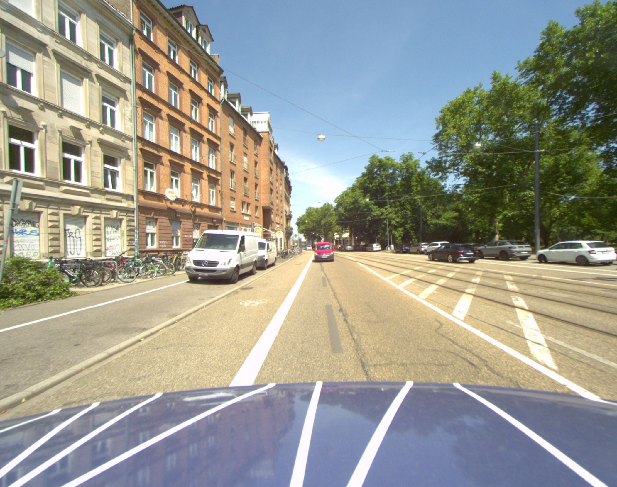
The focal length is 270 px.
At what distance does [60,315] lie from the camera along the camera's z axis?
6.71 meters

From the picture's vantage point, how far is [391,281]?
457 inches

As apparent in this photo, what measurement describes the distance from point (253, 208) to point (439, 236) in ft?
93.1

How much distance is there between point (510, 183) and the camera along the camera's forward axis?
33594 mm

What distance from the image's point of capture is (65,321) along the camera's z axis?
6167 mm

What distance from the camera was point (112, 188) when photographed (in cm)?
1605

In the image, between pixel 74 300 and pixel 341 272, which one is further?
pixel 341 272

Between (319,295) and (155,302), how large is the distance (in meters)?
4.98

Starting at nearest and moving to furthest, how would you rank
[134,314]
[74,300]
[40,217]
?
[134,314] → [74,300] → [40,217]

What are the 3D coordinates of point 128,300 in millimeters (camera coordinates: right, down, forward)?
(-5528, 1755, 8483)

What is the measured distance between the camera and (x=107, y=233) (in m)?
15.4

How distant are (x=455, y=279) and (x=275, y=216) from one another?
31.8 m

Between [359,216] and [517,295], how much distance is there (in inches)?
1926

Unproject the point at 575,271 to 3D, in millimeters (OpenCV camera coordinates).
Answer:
(14757, 1528, 14032)

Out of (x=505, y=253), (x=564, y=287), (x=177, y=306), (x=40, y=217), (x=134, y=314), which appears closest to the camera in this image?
(x=134, y=314)

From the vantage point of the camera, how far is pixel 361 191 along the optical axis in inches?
2046

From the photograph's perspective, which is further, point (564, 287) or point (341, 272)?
point (341, 272)

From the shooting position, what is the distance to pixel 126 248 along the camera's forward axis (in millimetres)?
16211

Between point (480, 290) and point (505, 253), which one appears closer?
point (480, 290)

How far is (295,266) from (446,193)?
84.6 ft

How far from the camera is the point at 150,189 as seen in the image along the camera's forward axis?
1855cm

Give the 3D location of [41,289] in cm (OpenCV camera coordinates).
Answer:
(-750, 130, 785)

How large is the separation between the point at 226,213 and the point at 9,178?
15.3 metres
